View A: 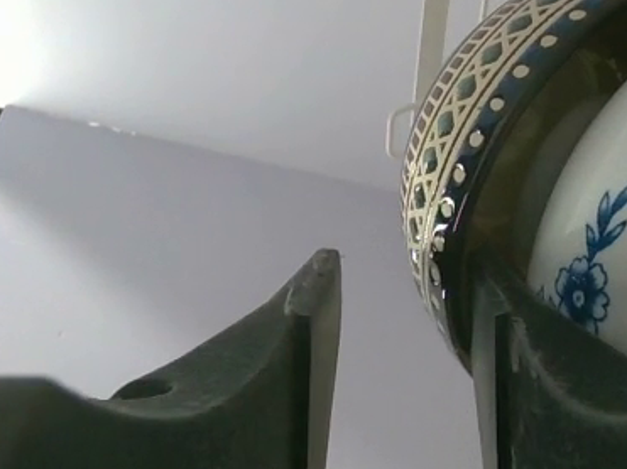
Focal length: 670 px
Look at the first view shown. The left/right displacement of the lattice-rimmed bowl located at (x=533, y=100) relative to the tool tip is 2.4 cm to the right.
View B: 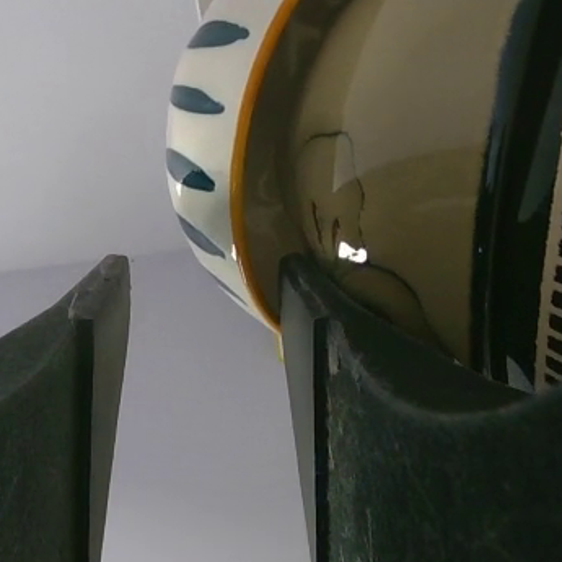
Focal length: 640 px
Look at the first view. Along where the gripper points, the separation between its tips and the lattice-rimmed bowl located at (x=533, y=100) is 0.8 cm.
